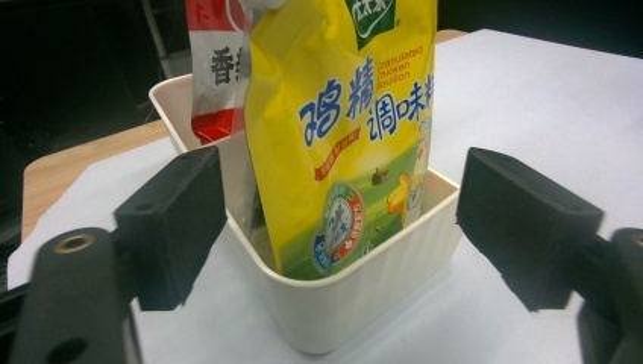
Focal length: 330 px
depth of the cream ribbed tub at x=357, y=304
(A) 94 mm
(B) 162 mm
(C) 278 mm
(B) 162 mm
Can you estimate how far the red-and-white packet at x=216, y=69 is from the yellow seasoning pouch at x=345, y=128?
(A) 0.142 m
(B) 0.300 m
(A) 0.142 m
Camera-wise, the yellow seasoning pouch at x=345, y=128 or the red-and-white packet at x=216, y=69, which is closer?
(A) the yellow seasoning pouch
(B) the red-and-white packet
(A) the yellow seasoning pouch
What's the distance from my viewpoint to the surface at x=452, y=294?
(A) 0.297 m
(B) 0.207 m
(B) 0.207 m
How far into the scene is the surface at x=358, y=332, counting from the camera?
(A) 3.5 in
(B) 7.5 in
(B) 7.5 in
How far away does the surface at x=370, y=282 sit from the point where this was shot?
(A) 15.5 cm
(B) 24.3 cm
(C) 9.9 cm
(A) 15.5 cm
